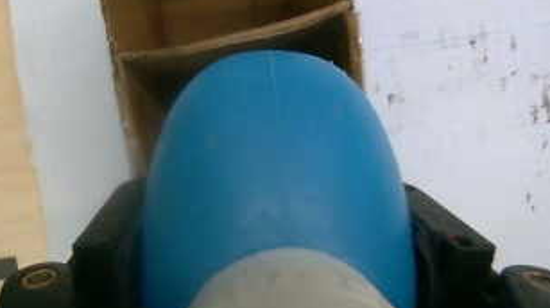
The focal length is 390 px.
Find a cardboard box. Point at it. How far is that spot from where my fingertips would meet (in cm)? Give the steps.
Where the fingertips would meet: pixel (259, 204), depth ≈ 11.4 cm
Cardboard box: pixel (192, 11), depth ≈ 31.2 cm
Ahead = object depth - fingertip depth = 31.2 - 11.4 = 19.8 cm
Right of the fingertips ≈ -3.6 cm
Down from the fingertips ≈ -14.2 cm
Straight-line distance = √(ahead² + right² + down²) = √(19.8² + (-3.6)² + (-14.2)²) = 24.6 cm
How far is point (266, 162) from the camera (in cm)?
7.5
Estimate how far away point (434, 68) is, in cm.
31.1
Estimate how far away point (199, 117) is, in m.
0.08
